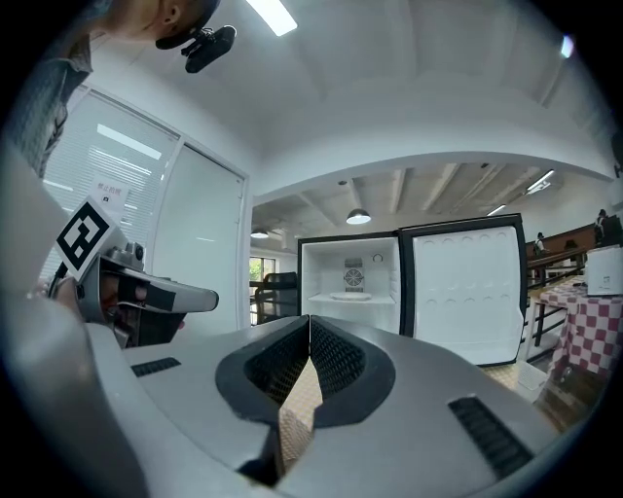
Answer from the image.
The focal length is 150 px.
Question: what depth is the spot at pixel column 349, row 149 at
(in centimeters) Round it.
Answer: 145 cm

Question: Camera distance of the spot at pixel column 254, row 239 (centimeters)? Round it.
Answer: 464 cm

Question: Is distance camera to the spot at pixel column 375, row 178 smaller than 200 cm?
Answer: No

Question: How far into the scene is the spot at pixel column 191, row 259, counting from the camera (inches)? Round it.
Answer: 45 in

